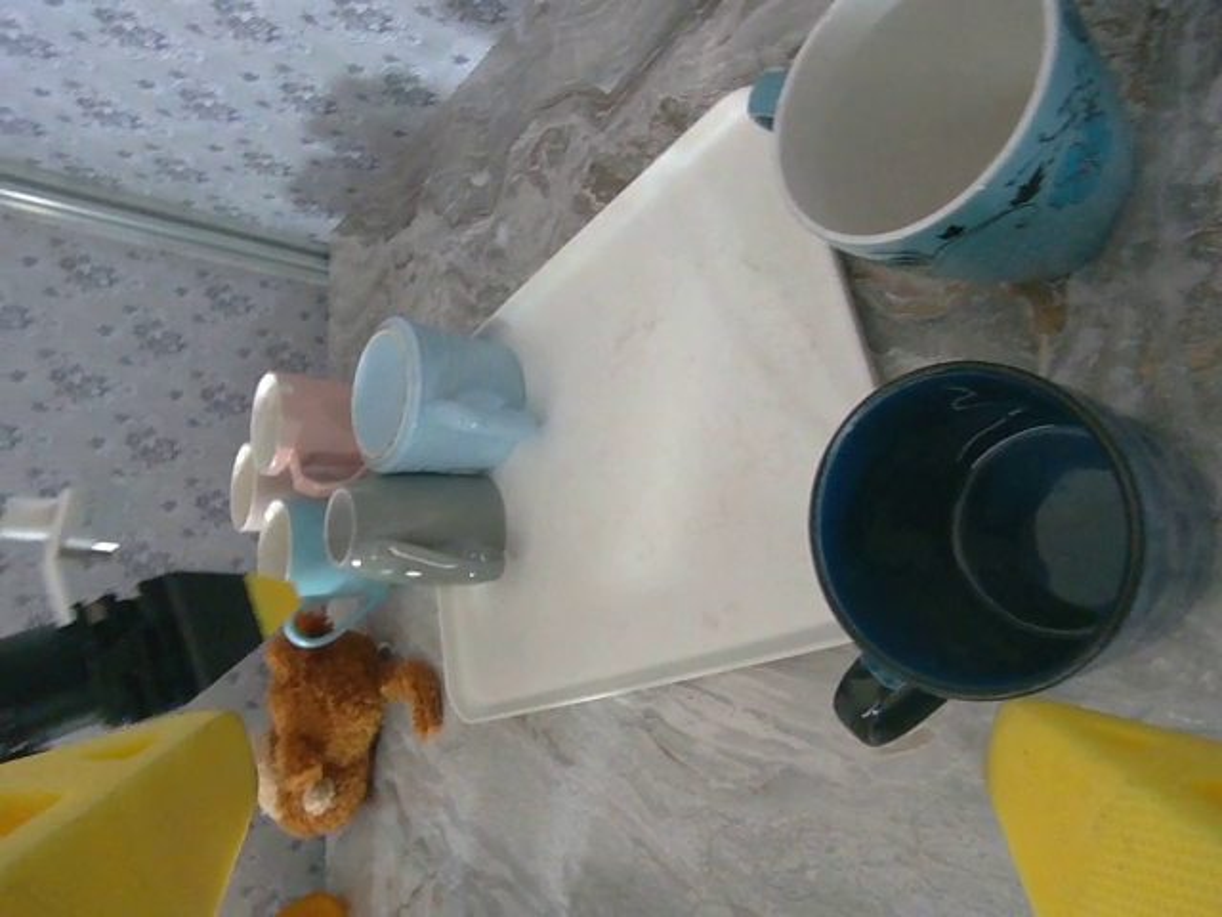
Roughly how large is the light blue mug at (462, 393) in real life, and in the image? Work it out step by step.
True size ≈ 11.7 cm
Endpoints: (353, 396), (523, 392)
Size in pixels = √((523 - 353)² + (396 - 392)²) = 170 px
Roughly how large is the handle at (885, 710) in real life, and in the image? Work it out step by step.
True size ≈ 2.5 cm
Endpoints: (838, 685), (914, 726)
Size in pixels = √((914 - 838)² + (726 - 685)²) = 86 px
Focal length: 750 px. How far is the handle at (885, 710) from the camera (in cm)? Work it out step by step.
Distance from the camera = focal length × true size / size in pixels = 750 × 2.5 / 86 = 21.8 cm
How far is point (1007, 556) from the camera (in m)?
0.263
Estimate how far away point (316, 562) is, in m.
0.572
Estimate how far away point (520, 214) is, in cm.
54.2
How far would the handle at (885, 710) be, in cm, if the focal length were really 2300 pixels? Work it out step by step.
Distance from the camera = focal length × true size / size in pixels = 2300 × 2.5 / 86 = 66.9 cm
